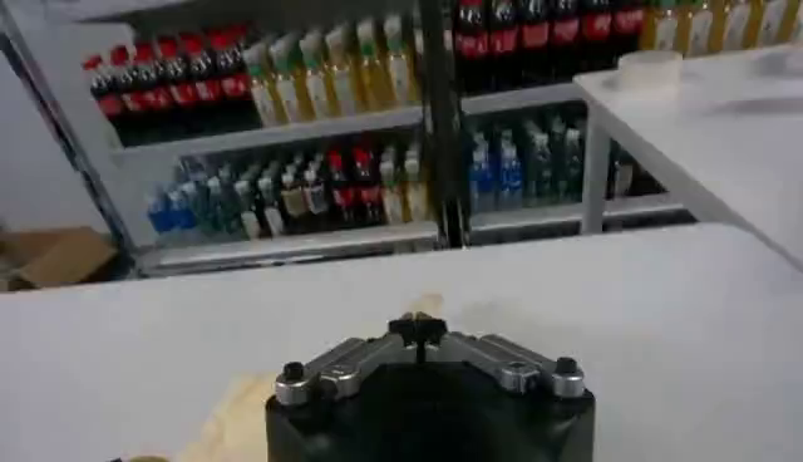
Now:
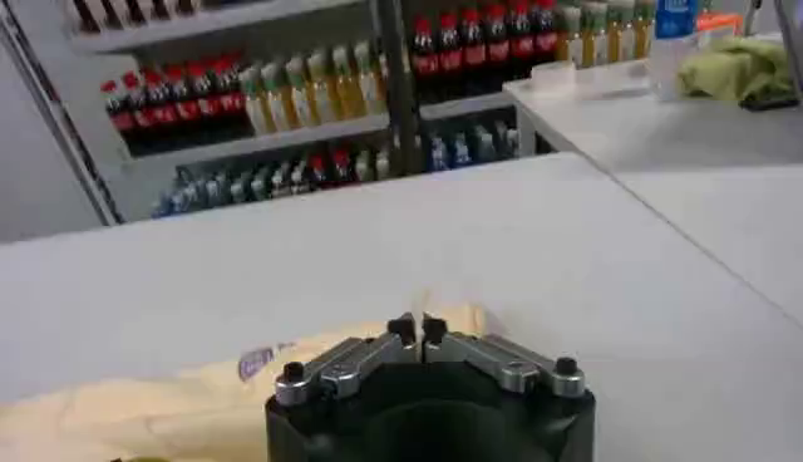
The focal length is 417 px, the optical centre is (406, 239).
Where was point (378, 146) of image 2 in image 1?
[407, 142]
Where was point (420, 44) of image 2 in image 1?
[467, 19]
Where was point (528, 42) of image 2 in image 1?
[606, 19]
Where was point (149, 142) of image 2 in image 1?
[142, 130]
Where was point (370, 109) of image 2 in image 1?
[401, 100]
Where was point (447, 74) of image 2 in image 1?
[498, 59]
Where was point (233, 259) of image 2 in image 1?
[169, 412]
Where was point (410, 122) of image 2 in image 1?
[450, 117]
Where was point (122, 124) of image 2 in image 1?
[109, 108]
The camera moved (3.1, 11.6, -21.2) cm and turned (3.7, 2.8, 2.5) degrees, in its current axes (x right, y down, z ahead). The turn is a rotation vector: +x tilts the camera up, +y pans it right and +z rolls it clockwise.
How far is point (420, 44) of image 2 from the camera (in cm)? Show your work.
Same point in image 1: (467, 19)
Lens distortion: small
Corrected for the turn = (467, 19) rotated by (-3.7, -2.8, -2.5) degrees = (436, 51)
Shift in x = 436 - 420 = 16 px
Pixels from centre = 436 - 406 = 30 px
Depth = (focal length × move right - pixels from centre × move ahead) / shift = (417 × 3.1 - 30 × (-21.2)) / 16 = (1292.7 - (-636)) / 16 = 1928.7 / 16 = 120.5 cm
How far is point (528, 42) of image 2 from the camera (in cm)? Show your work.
Same point in image 1: (606, 19)
Lens distortion: small
Corrected for the turn = (606, 19) rotated by (-3.7, -2.8, -2.5) degrees = (567, 49)
Shift in x = 567 - 528 = 39 px
Pixels from centre = 567 - 406 = 161 px
Depth = (focal length × move right - pixels from centre × move ahead) / shift = (417 × 3.1 - 161 × (-21.2)) / 39 = (1292.7 - (-3413.2)) / 39 = 4705.9 / 39 = 120.7 cm
